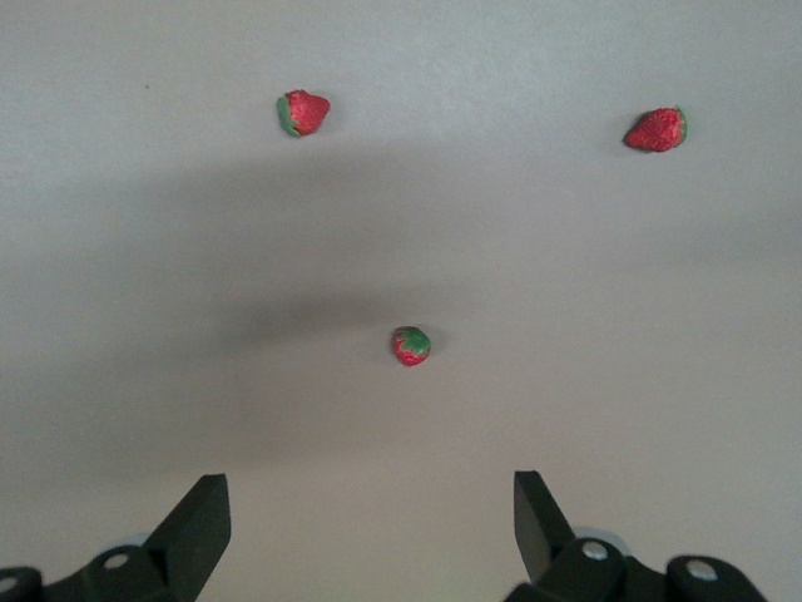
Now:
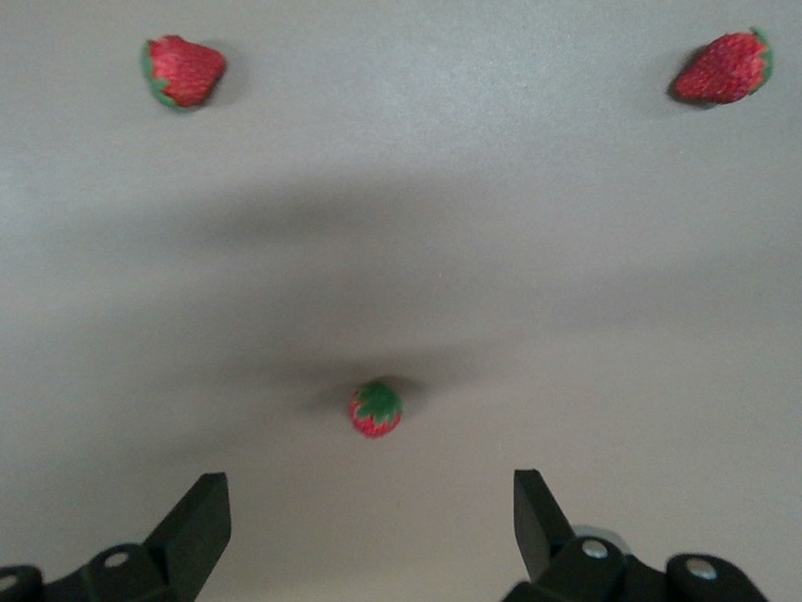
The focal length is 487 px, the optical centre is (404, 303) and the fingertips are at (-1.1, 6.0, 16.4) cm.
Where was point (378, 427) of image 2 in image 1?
[414, 358]
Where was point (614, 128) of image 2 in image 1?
[586, 162]
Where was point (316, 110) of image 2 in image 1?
[387, 141]
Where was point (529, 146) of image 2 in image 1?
[528, 170]
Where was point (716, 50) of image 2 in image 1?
[652, 119]
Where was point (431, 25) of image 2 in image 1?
[469, 89]
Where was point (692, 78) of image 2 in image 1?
[637, 134]
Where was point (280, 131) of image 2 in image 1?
[362, 153]
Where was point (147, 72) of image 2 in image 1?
[282, 113]
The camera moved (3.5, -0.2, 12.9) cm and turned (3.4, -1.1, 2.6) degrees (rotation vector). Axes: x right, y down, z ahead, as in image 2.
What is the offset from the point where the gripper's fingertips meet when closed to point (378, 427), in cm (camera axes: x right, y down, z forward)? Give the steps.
Match in image 1: (414, 358)
Lens distortion: small
With the camera's turn undone = (414, 358) rotated by (-3.4, 1.1, -2.6) degrees = (427, 387)
Shift in x = 427 - 378 = 49 px
Pixels from centre = 427 - 404 = 23 px
Depth = (focal length * move right - pixels from centre * move ahead) / shift = (487 * 3.5 - 23 * 12.9) / 49 = (1704.5 - 296.7) / 49 = 1407.8 / 49 = 28.7 cm
Right of the camera = (x - centre x) * depth / focal length = (378 - 404) * 28.7 / 487 = -1.5 cm
Down from the camera = (y - centre y) * depth / focal length = (427 - 303) * 28.7 / 487 = 7.3 cm
From the fingertips = (right, down, depth) - fingertips = (-1.5, 7.3, 28.7) - (-1.1, 6.0, 16.4) = (-0.4, 1.3, 12.3) cm
If I closed now, would that point be between the fingertips? no
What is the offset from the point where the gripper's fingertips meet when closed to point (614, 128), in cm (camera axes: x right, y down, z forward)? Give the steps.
Match in image 1: (586, 162)
Lens distortion: small
With the camera's turn undone = (586, 162) rotated by (-3.4, 1.1, -2.6) degrees = (588, 184)
Shift in y = 184 - 128 = 56 px
Pixels from centre = 184 - 303 = -119 px
Depth = (focal length * move down - pixels from centre * move ahead) / shift = (487 * (-0.2) - (-119) * 12.9) / 56 = (-97.4 - (-1535.1)) / 56 = 1437.7 / 56 = 25.7 cm
Right of the camera = (x - centre x) * depth / focal length = (614 - 404) * 25.7 / 487 = 11.1 cm
Down from the camera = (y - centre y) * depth / focal length = (128 - 303) * 25.7 / 487 = -9.2 cm
From the fingertips = (right, down, depth) - fingertips = (11.1, -9.2, 25.7) - (-1.1, 6.0, 16.4) = (12.2, -15.2, 9.3) cm
If I closed now, would that point be between the fingertips? no
